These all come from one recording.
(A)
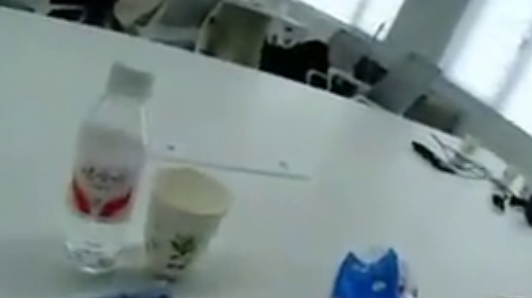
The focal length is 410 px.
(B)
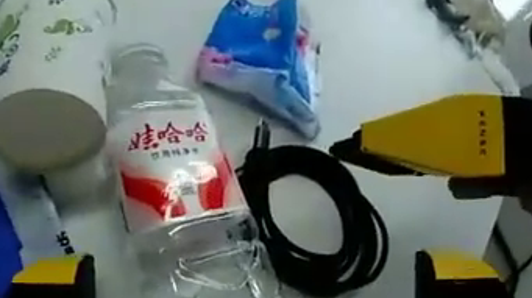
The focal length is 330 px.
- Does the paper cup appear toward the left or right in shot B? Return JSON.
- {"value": "left"}
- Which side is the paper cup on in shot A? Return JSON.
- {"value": "left"}
